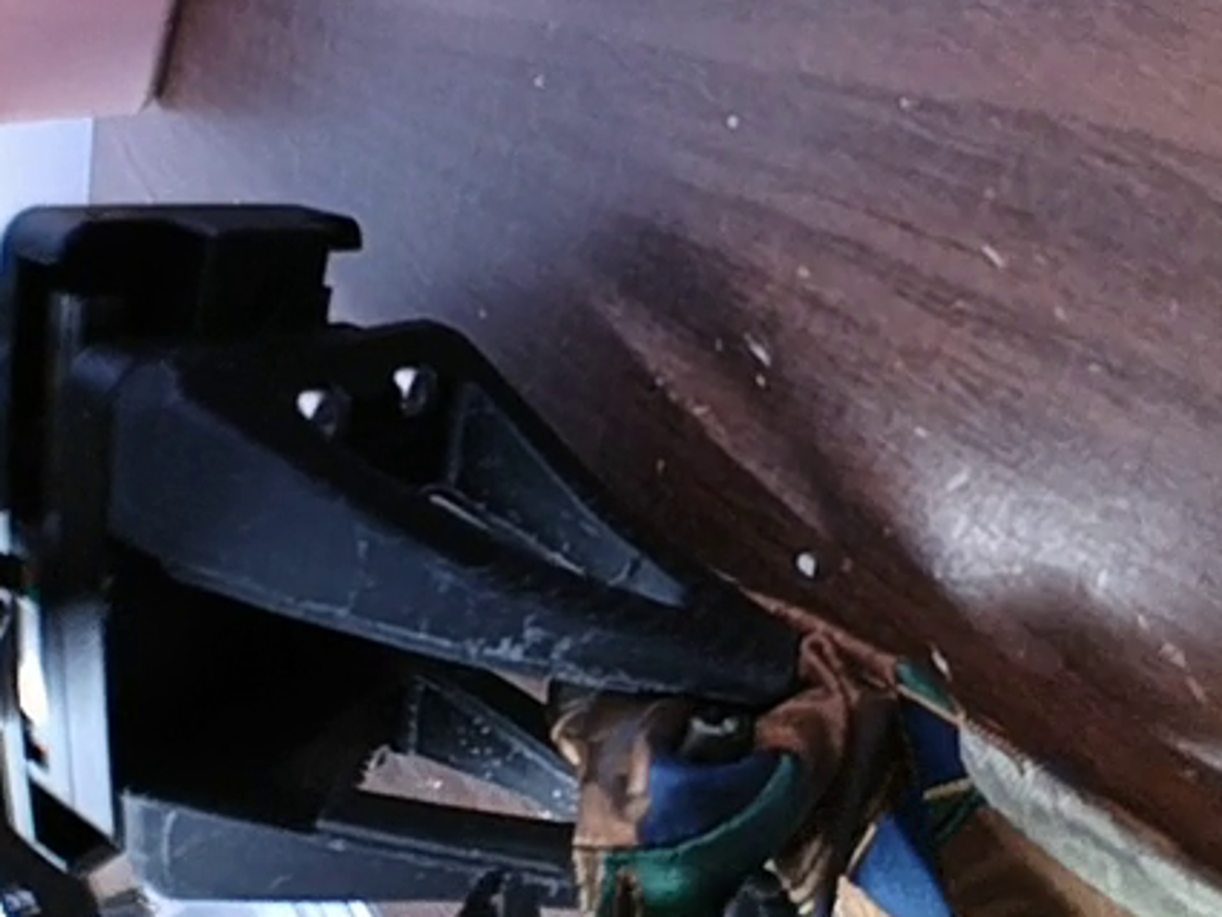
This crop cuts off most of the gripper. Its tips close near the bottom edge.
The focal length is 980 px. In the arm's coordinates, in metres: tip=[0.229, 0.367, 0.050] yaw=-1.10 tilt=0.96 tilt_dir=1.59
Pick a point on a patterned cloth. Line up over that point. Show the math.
Patterned cloth: pixel (1004, 886)
Going straight down, the gripper lands at: (860, 803)
Gap right in the picture: about 0.025 m
Gap up in the picture: about -0.001 m
Picture right, in the arm's axes = (cos(yaw), sin(yaw)) = (cos(-1.10), sin(-1.10)) = (0.454, -0.891)
Picture up, in the arm's axes = (-sin(yaw), cos(yaw)) = (0.891, 0.454)
Move = gap right * picture right + gap up * picture up = 0.025 * (0.454, -0.891) + (-0.001) * (0.891, 0.454) = (0.010, -0.023) m
Target = tip + move = (0.229, 0.367) + (0.010, -0.023) = (0.239, 0.344) m
Length of the move = sqrt(0.010^2 + (-0.023)^2) = 0.025 m
Lined up to begin with (within 0.02 m)? 0.025 >= 0.02, so no
